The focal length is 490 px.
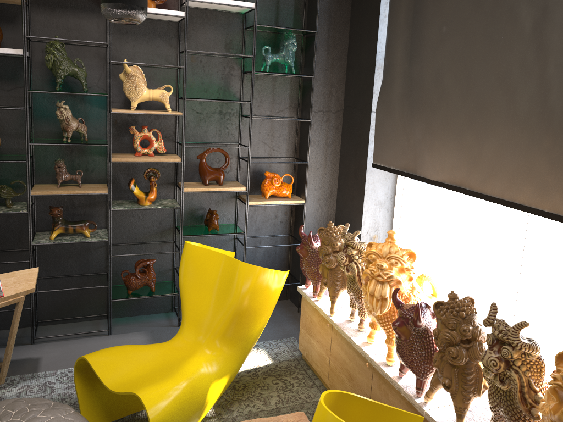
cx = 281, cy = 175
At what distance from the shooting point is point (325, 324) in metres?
2.96

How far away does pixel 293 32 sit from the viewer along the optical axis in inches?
151

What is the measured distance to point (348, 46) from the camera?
12.8ft

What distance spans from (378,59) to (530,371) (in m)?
2.44

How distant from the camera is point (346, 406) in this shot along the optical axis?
159 centimetres

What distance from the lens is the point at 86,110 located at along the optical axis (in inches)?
136

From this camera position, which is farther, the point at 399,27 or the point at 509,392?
the point at 399,27

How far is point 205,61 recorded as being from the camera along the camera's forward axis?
3.71 meters

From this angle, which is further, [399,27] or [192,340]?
[399,27]

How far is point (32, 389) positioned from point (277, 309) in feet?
6.28

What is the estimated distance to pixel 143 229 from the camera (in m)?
3.76

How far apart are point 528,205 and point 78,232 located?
283 centimetres

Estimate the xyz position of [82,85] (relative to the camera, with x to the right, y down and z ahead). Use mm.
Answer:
(-1322, -598, 3235)

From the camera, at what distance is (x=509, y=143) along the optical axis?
2.40 metres

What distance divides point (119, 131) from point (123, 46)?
61cm

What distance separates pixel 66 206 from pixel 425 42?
2.71 metres

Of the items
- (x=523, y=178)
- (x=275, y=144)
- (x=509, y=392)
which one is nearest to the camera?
(x=509, y=392)

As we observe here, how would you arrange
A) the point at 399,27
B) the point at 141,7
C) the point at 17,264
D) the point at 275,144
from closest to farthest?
1. the point at 399,27
2. the point at 17,264
3. the point at 275,144
4. the point at 141,7

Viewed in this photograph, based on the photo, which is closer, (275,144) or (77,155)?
(77,155)

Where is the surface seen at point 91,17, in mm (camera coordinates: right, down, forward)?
(-1319, -1097, 3376)

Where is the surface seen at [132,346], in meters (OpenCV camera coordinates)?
(-0.80, 0.92, 2.62)

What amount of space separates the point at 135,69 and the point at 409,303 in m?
2.35

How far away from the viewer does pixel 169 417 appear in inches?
87.0
